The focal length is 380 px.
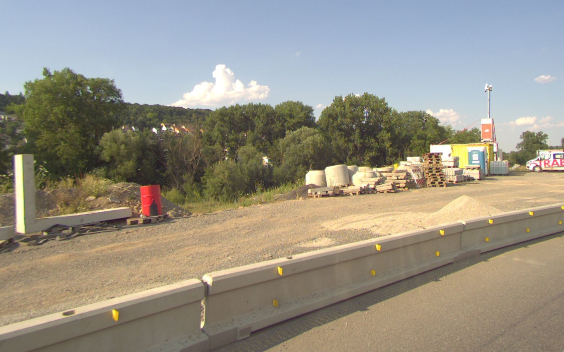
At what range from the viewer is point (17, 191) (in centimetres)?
919

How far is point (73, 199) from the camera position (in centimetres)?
1144

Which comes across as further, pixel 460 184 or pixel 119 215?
pixel 460 184

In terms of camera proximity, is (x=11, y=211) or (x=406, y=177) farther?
(x=406, y=177)

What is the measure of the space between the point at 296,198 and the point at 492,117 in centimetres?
3021

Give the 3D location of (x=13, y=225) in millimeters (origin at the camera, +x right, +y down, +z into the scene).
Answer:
(-6995, 1251, 9976)

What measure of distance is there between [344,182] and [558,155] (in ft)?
98.0

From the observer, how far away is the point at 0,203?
33.9 feet

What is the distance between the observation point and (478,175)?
87.2 feet

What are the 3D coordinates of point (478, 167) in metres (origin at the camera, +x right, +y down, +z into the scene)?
(13.53, -0.61, 26.82)

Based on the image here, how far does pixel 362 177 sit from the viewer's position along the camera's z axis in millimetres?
18675

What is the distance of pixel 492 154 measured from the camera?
32.3 m

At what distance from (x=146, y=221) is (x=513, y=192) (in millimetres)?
14097

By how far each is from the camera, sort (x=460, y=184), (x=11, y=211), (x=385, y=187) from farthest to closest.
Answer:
(x=460, y=184) > (x=385, y=187) > (x=11, y=211)

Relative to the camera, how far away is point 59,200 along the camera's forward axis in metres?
11.2

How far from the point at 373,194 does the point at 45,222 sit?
1125 cm

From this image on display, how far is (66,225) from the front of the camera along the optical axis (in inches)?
377

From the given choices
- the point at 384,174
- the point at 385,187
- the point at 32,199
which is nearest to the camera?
the point at 32,199

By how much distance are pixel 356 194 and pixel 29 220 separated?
11.4 m

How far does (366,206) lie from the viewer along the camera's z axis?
40.6ft

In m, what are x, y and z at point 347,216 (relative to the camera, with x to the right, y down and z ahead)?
(1.77, 1.03, 10.46)

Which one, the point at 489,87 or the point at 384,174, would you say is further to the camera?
the point at 489,87

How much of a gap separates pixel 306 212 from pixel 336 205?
55.1 inches
